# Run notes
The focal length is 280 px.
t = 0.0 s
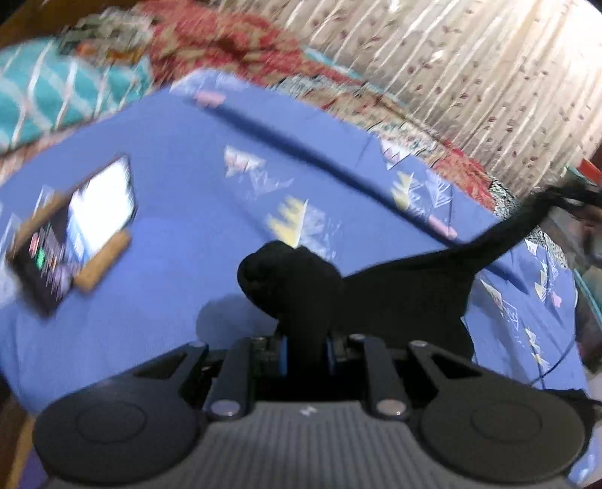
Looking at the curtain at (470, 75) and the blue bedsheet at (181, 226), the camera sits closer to the blue bedsheet.
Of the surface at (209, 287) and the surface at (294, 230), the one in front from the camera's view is the surface at (209, 287).
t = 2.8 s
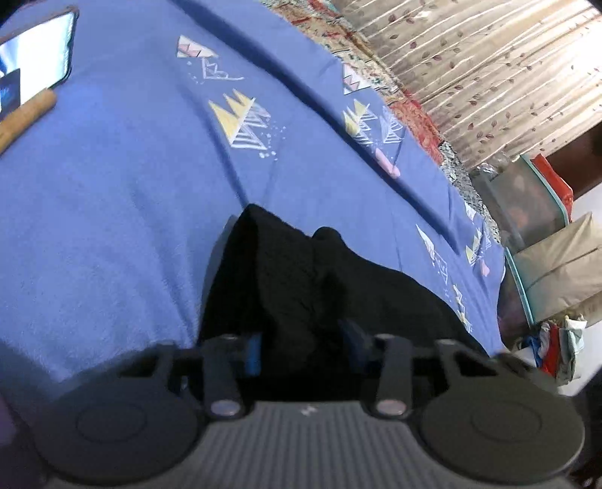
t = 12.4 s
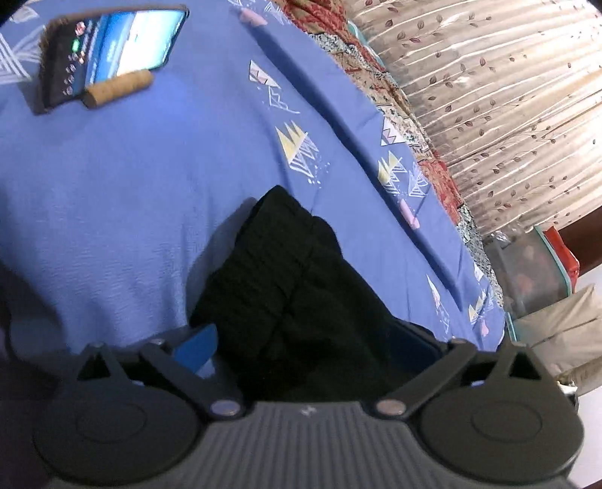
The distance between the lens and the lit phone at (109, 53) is 15 centimetres.
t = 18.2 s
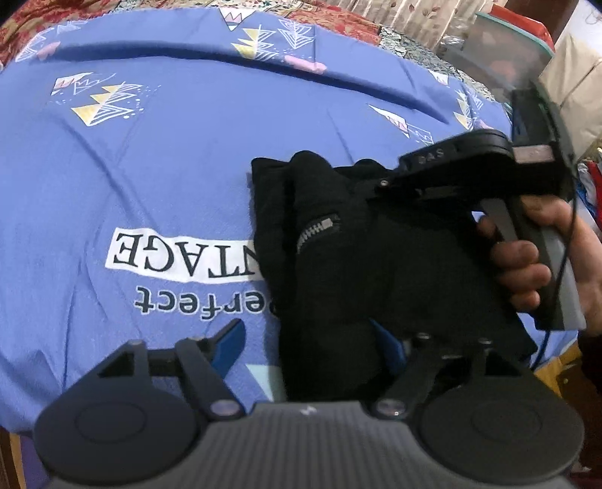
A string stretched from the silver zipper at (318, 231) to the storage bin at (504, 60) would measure 123 centimetres.
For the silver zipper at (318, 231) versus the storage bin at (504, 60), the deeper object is the storage bin.
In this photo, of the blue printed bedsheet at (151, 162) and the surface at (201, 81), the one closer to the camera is the blue printed bedsheet at (151, 162).
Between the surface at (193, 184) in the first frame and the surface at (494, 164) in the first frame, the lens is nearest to the surface at (193, 184) in the first frame.
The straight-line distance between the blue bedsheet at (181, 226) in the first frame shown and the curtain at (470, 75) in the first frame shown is 145 centimetres.
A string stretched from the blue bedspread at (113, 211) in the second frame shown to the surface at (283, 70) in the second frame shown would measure 42 centimetres.
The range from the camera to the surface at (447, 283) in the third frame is 70 centimetres.
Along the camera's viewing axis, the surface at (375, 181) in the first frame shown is 58 centimetres out.
